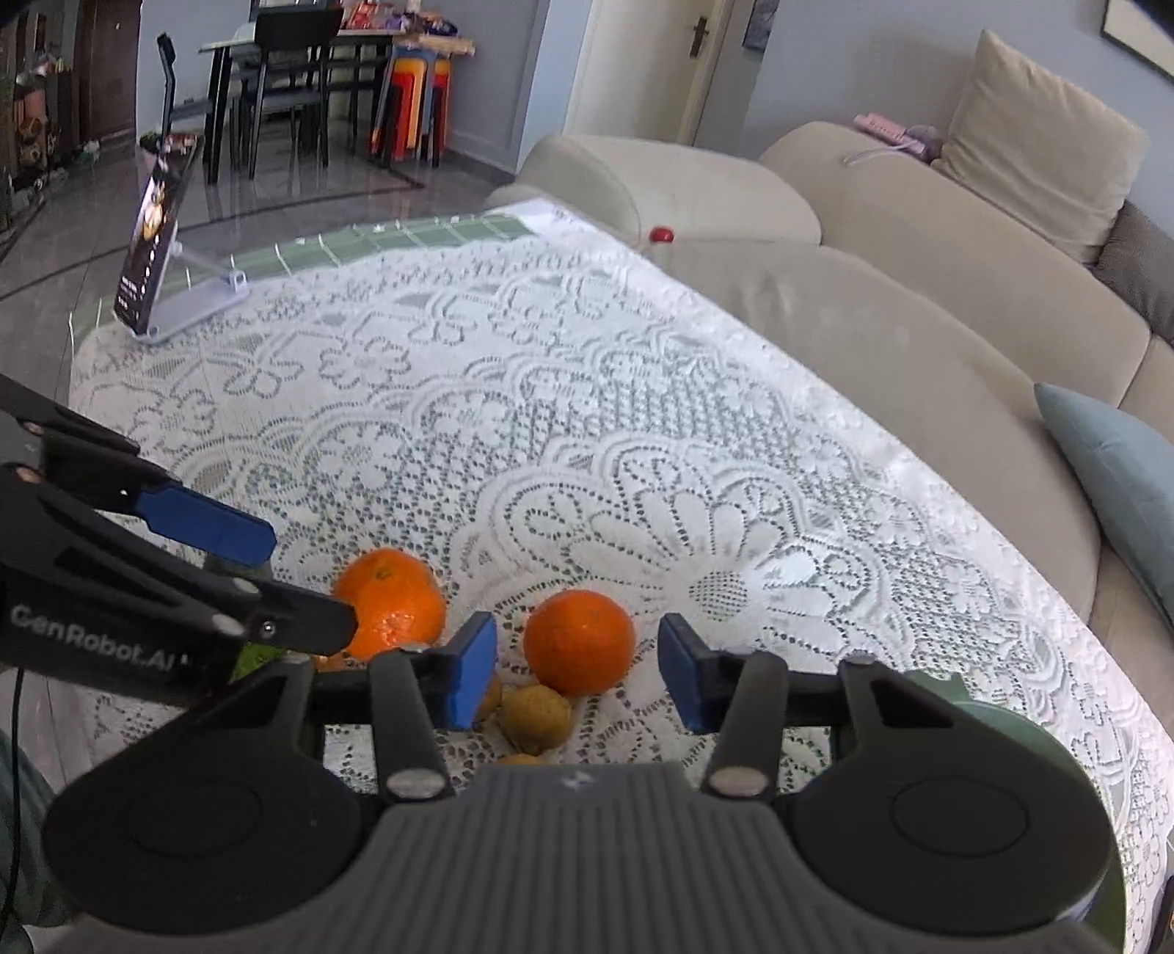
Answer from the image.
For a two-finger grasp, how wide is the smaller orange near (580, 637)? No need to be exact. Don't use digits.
four centimetres

